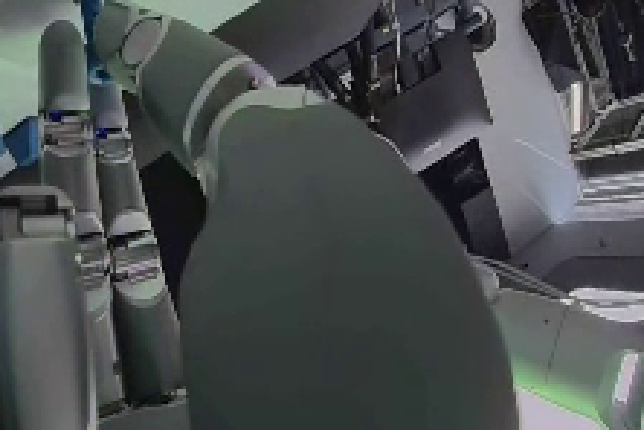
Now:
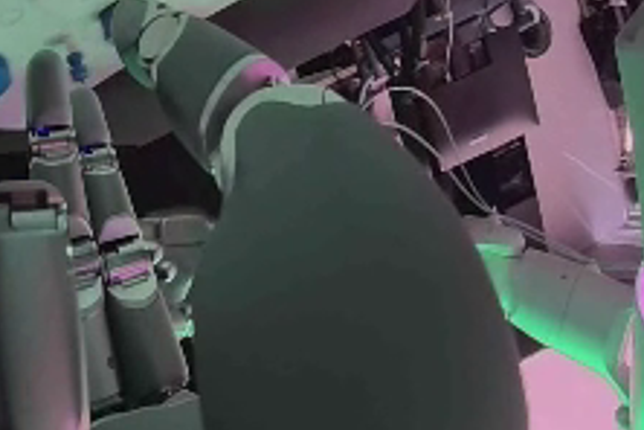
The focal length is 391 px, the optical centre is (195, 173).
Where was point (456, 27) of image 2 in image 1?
[404, 37]
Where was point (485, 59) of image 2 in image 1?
[435, 66]
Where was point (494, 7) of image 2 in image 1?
[440, 12]
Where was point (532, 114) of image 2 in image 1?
[484, 113]
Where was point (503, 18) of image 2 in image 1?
[449, 22]
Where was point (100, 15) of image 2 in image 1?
out of view
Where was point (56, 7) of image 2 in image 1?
out of view
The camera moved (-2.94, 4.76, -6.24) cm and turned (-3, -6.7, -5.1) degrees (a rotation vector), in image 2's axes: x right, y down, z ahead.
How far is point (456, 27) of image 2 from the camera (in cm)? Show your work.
Match in image 1: (404, 37)
Lens distortion: too large to triangulate
Depth by eye ≈ 127.0 cm
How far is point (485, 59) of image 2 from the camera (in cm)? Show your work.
Match in image 1: (435, 66)
Lens distortion: too large to triangulate
Depth by eye ≈ 126.2 cm
